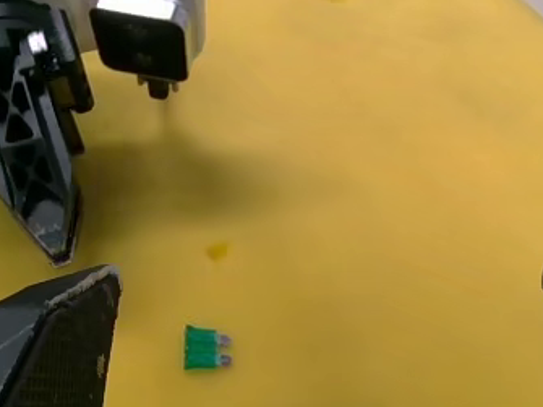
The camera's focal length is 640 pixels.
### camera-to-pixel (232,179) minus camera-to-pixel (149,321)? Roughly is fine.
75 millimetres.

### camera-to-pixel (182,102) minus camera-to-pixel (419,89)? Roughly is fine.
-61 millimetres.

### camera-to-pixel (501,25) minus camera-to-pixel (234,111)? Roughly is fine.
165 millimetres.

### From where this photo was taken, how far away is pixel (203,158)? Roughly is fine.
339 millimetres.

